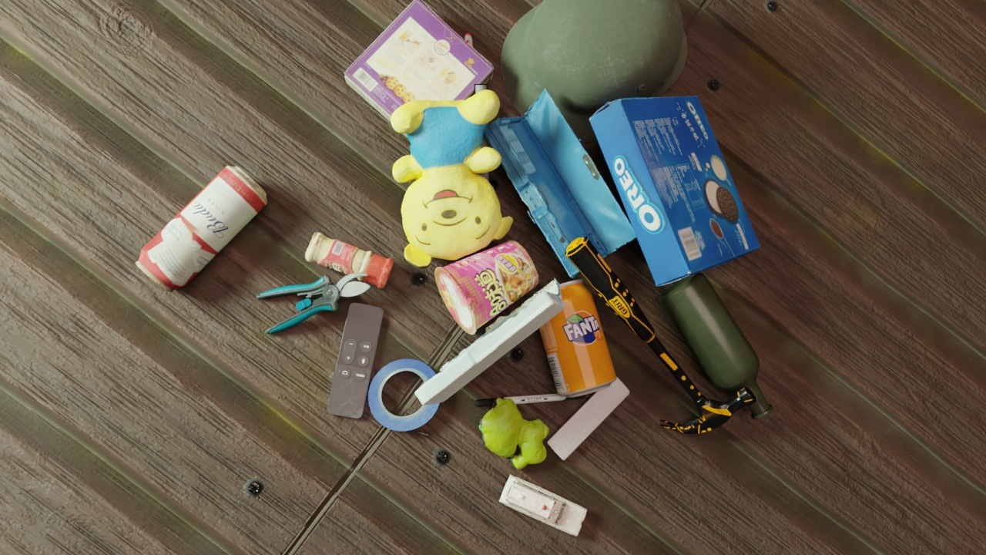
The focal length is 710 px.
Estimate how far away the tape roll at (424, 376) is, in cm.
91.3
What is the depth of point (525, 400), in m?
0.932
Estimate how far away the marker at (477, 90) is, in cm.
95.1
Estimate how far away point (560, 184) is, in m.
0.882
